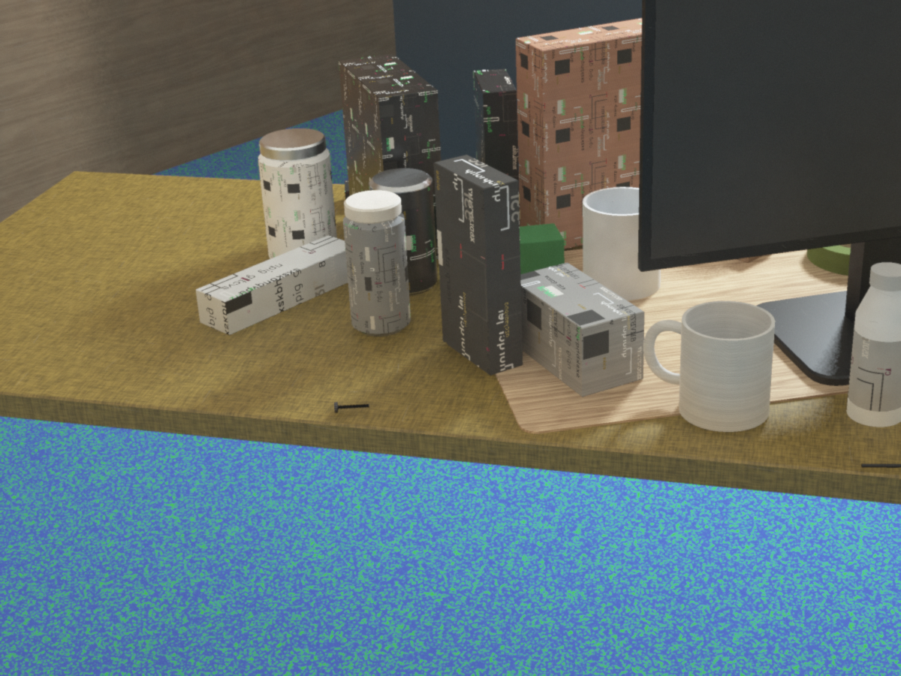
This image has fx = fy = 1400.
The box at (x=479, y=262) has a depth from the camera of 4 feet.
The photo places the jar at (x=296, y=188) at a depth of 5 feet.
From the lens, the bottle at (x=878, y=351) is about 4 feet away.
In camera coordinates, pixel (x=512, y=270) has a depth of 4 feet.
